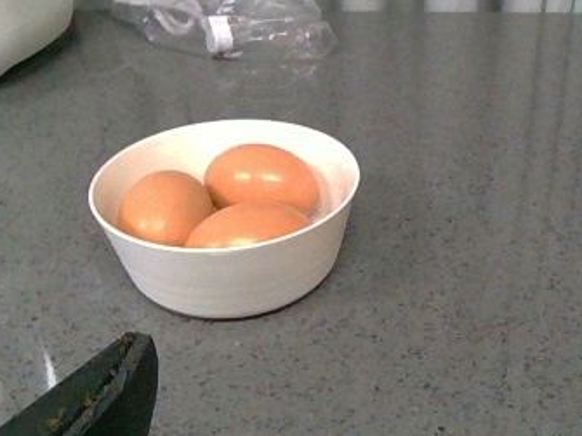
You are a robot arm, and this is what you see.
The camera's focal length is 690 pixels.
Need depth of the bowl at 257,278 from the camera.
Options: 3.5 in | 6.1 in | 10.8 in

10.8 in

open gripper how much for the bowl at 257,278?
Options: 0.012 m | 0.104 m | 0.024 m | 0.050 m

0.104 m

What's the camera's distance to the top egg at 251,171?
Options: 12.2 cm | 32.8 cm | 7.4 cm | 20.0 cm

32.8 cm

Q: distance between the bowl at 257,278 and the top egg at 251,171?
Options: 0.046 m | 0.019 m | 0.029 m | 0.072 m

0.072 m

